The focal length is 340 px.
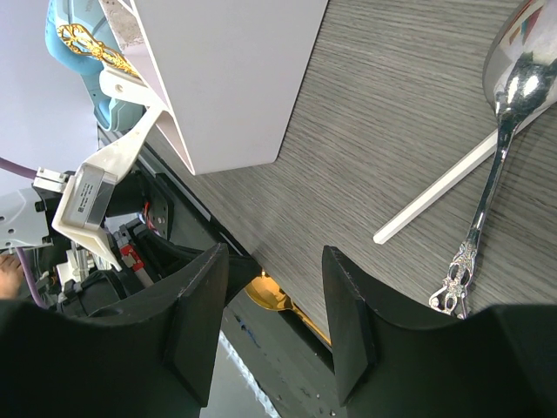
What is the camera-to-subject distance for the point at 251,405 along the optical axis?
15.09 inches

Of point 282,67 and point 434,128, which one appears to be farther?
point 282,67

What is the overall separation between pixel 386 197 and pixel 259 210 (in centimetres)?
13.3

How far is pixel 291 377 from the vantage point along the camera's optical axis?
309mm

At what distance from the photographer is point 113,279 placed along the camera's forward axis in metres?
0.25

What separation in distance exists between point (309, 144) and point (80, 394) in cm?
21.3

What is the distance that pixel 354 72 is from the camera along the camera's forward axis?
0.20m

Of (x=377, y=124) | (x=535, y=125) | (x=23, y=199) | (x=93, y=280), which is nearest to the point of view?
(x=535, y=125)

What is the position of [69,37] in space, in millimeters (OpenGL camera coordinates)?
(-147, 119, -236)

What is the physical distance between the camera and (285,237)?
0.28 m

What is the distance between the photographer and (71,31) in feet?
0.76

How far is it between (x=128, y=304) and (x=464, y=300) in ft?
0.52

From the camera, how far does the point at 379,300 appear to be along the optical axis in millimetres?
84

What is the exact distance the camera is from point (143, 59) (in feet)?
0.78

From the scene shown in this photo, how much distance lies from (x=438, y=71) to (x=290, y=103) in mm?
103

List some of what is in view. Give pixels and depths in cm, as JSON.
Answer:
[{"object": "white stick", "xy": [435, 196], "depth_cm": 17.2}, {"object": "silver spoon", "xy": [512, 87], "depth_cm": 13.1}]

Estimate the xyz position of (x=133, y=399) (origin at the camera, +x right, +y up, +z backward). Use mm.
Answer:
(-27, -35, -62)
